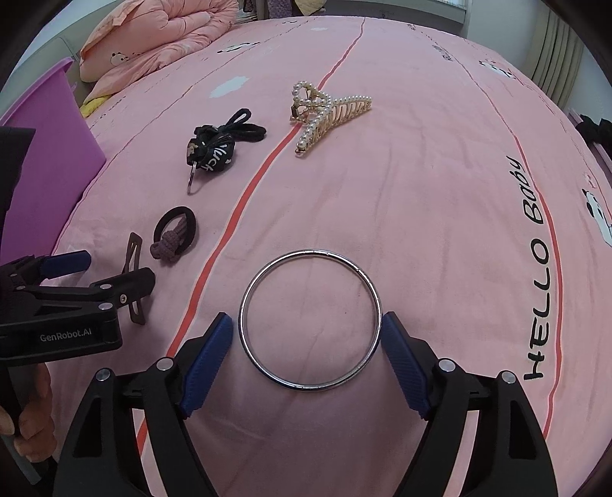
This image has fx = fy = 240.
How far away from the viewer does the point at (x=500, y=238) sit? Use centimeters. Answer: 11.8 cm
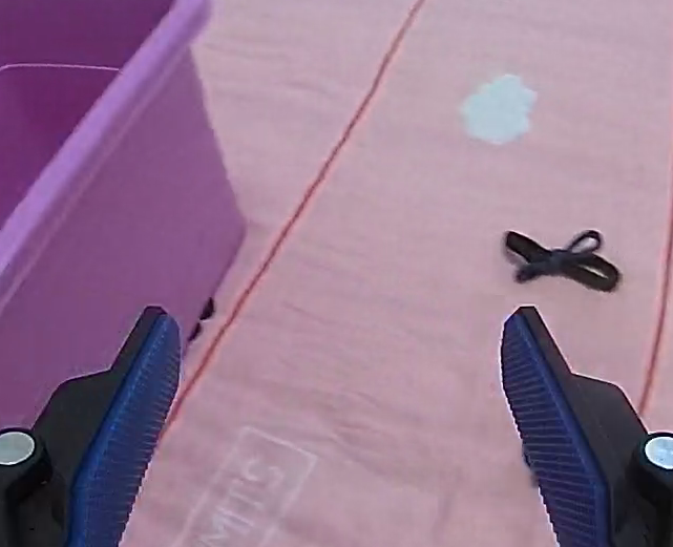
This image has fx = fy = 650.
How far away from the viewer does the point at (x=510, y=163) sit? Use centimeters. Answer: 44.5 cm
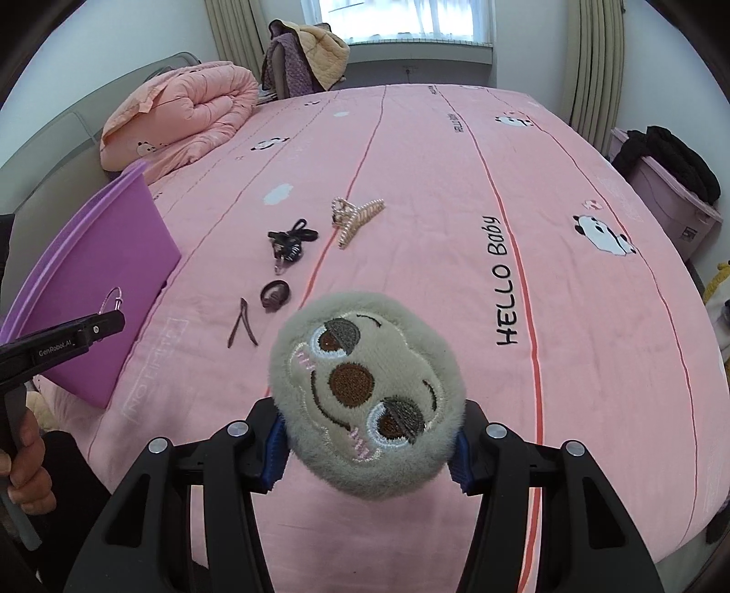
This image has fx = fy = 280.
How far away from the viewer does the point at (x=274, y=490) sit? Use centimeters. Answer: 18.9 cm
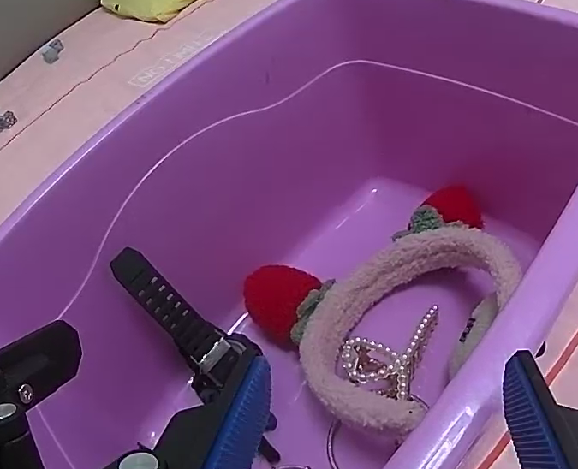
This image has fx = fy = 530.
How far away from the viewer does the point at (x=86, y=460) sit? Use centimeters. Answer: 29.1 cm
